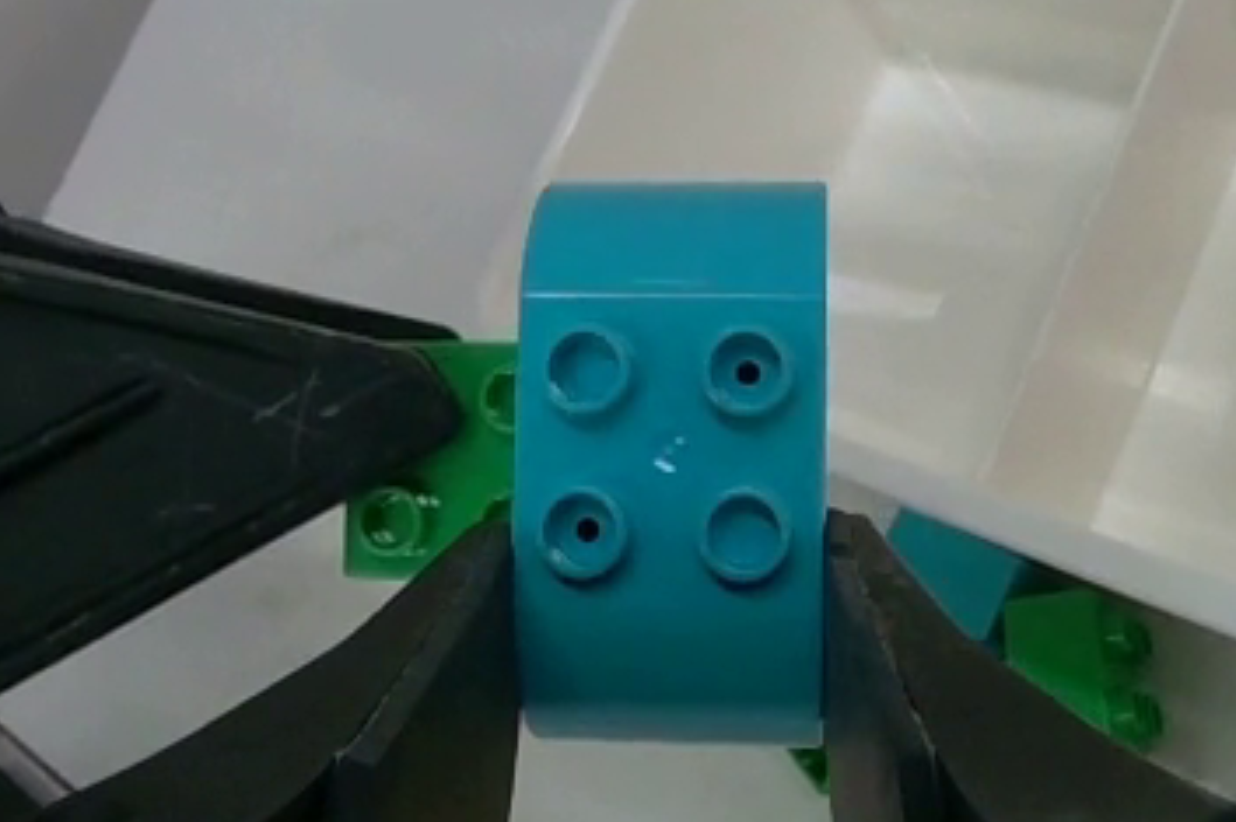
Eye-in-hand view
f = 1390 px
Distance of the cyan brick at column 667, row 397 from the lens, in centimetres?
That's 13.7 centimetres.
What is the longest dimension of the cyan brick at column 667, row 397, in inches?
I'd put the cyan brick at column 667, row 397 at 2.3 inches.
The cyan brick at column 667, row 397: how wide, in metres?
I'd put it at 0.030 metres.
